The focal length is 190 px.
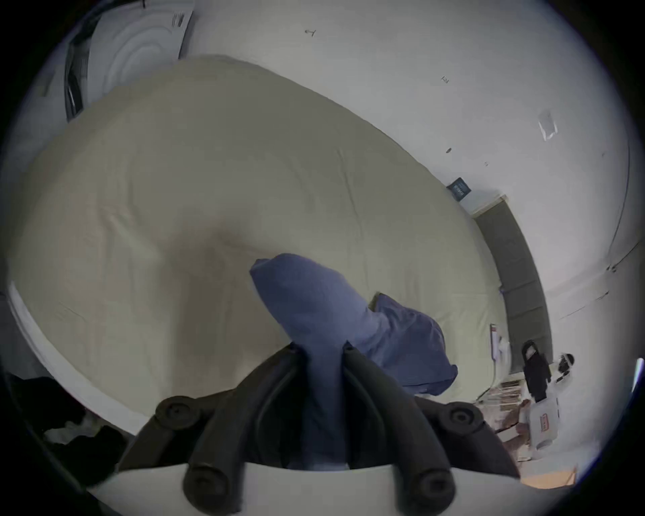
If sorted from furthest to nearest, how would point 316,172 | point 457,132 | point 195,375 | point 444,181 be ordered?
point 444,181 → point 457,132 → point 316,172 → point 195,375

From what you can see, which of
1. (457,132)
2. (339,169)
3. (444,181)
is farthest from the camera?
(444,181)

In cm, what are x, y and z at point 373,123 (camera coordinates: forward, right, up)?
(83.2, 27.2, 72.9)

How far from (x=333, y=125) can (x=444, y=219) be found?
1.798 feet

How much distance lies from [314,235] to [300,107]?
480 mm

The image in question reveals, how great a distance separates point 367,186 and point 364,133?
379mm

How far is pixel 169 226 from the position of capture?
0.183m

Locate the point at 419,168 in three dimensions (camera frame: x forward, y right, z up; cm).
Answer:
(83.2, 50.0, 46.9)

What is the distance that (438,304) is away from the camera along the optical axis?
398mm

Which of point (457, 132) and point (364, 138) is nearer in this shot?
point (364, 138)

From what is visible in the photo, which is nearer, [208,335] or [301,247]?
[208,335]

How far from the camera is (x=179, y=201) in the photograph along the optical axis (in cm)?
19.9

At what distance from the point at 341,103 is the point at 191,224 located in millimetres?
971

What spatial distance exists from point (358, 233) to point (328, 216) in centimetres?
6.5

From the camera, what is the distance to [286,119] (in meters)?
0.395

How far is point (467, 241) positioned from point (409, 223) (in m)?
0.550

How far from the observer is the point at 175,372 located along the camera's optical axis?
0.135 m

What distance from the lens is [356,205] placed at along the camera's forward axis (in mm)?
370

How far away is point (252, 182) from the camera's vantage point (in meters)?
0.268

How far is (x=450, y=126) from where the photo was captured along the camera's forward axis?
73.0 centimetres

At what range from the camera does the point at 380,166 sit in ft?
1.755

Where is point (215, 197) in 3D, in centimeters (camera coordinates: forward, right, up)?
(22.9, -14.9, 8.6)
